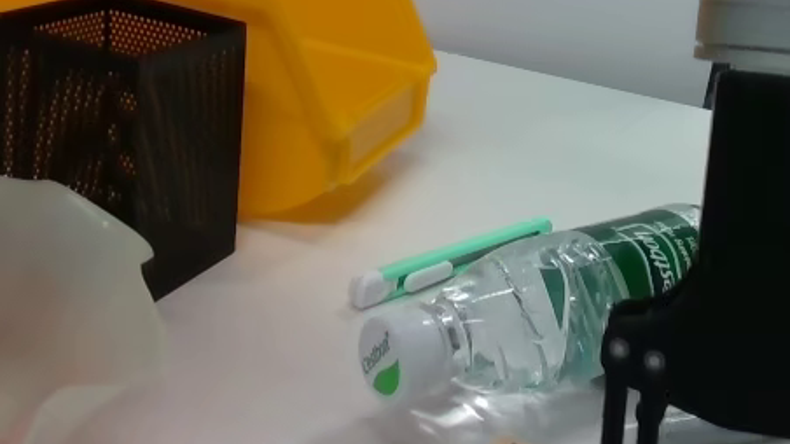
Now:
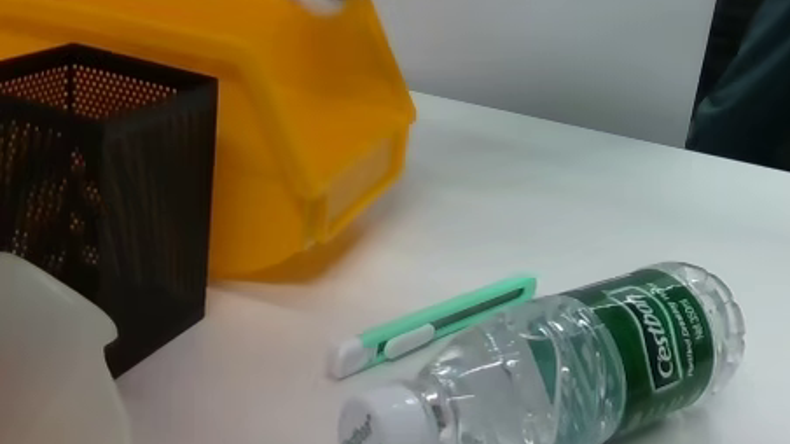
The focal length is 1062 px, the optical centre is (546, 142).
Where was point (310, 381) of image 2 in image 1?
[333, 311]
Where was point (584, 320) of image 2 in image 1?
[594, 254]
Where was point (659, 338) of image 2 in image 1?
[665, 271]
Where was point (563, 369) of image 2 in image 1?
[571, 298]
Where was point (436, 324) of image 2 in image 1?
[454, 261]
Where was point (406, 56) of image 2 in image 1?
[429, 16]
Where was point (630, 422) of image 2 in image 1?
hidden
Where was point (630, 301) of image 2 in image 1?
[638, 237]
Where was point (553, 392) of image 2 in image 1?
[561, 318]
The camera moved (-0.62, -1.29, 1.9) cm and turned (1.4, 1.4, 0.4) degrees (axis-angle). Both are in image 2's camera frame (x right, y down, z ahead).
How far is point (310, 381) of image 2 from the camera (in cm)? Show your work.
Same point in image 1: (333, 311)
Lens distortion: small
With the camera's turn undone = (333, 311) rotated by (-1.4, -1.4, -0.4) degrees = (306, 340)
Shift in y = 340 − 381 = -41 px
Pixels from centre = 340 − 142 = 198 px
Depth = (focal length × move down − pixels from centre × move ahead) / shift = (1062 × (-1.29) − 198 × 1.9) / (-41) = (-1369.98 − 376.2) / (-41) = -1746.18 / (-41) = 42.6 cm
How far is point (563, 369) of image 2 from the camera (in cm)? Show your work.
Same point in image 1: (571, 298)
Lens distortion: small
With the camera's turn undone = (571, 298) rotated by (-1.4, -1.4, -0.4) degrees = (546, 324)
Shift in y = 324 − 369 = -45 px
Pixels from centre = 324 − 142 = 182 px
Depth = (focal length × move down − pixels from centre × move ahead) / shift = (1062 × (-1.29) − 182 × 1.9) / (-45) = (-1369.98 − 345.8) / (-45) = -1715.78 / (-45) = 38.1 cm
